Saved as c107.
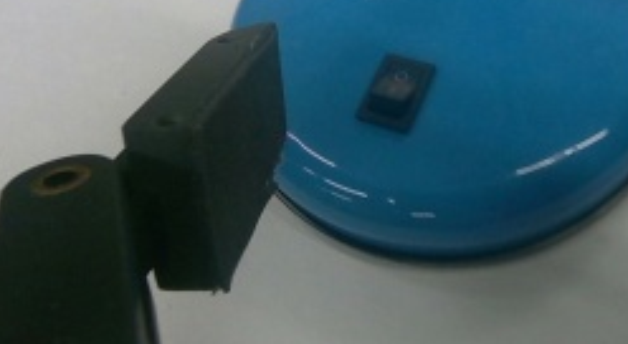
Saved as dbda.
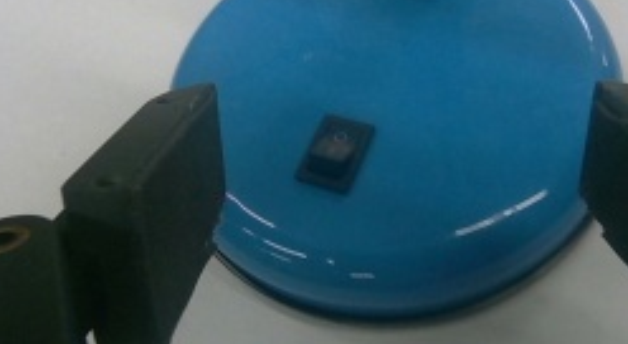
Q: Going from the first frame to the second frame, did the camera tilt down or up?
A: up
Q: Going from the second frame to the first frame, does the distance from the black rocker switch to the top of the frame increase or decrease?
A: decrease
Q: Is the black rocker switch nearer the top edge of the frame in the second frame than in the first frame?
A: no
